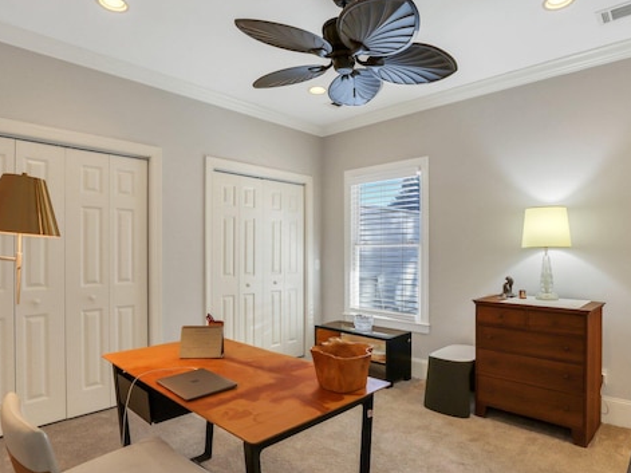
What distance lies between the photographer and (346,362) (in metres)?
1.51

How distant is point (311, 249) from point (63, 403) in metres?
2.69

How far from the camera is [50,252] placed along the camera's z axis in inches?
116

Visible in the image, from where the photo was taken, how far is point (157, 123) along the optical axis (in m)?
3.48

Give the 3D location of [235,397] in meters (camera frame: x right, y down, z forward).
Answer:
(-0.30, 0.60, 1.51)

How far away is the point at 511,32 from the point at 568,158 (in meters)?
1.05

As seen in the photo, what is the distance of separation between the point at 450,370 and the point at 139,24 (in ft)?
10.6

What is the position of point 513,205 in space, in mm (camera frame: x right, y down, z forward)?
(1659, -255, 3302)

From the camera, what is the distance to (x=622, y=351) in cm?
276

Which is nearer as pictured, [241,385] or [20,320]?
[241,385]

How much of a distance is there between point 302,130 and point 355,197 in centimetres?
98

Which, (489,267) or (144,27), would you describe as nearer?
(144,27)

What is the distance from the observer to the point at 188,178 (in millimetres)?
3663

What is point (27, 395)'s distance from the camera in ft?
9.34

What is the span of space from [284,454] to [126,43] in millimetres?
2964

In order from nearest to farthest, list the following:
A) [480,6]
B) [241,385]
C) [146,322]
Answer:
[241,385] < [480,6] < [146,322]

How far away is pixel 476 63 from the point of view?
10.2 ft

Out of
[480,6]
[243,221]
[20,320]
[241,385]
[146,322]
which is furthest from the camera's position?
[243,221]

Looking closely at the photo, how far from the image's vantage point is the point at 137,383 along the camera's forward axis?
1.78m

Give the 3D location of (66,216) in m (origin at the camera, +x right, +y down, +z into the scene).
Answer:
(-1.81, -0.14, 3.02)

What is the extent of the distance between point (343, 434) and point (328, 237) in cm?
246

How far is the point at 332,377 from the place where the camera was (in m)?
1.54
